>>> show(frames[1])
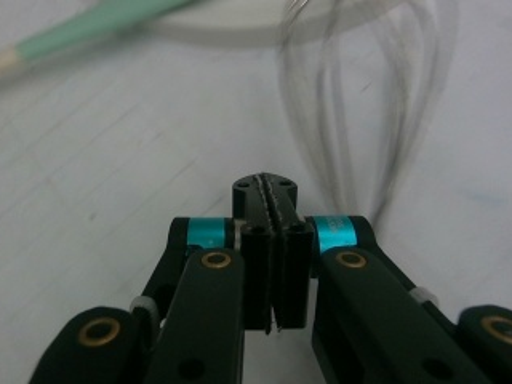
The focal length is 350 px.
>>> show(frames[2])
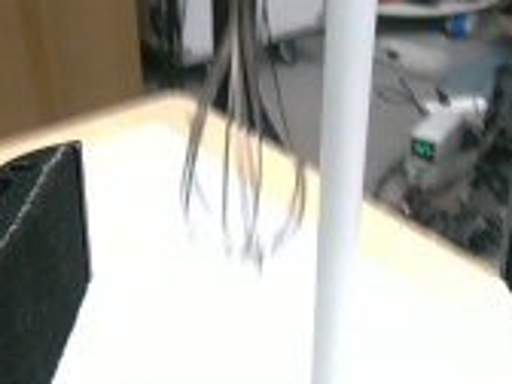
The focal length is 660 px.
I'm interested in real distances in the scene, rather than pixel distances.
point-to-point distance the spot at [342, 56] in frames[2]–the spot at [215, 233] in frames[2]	31.8 centimetres
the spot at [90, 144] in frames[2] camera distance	71.9 centimetres
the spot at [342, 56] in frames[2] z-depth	25.1 centimetres
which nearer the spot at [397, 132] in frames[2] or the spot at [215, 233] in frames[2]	The spot at [215, 233] in frames[2]
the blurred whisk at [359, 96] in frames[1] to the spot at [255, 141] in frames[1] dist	4.5 centimetres
